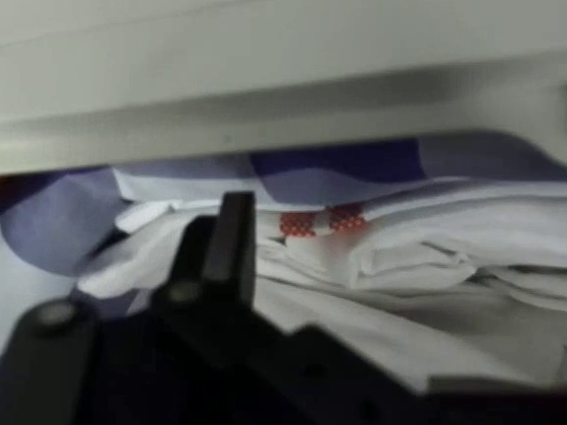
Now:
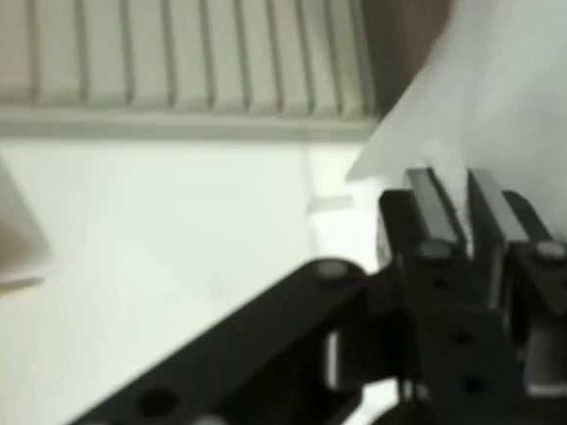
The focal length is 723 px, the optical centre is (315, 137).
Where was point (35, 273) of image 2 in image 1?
out of view
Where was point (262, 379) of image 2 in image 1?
on the gripper
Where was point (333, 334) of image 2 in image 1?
on the gripper
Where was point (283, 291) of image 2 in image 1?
on the gripper
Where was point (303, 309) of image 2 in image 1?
on the gripper
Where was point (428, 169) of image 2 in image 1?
moved
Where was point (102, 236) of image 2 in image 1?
out of view
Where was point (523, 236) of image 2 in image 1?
on the gripper
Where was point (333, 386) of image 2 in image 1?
on the gripper
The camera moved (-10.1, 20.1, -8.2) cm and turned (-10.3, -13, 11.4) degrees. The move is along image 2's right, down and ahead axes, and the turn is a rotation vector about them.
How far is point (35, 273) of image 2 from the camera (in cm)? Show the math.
In image 1: out of view, so can't triangulate
Estimated depth ≈ 72.7 cm
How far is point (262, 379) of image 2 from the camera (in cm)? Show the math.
In image 1: it moves with the camera, so can't triangulate
Estimated depth ≈ 9.6 cm
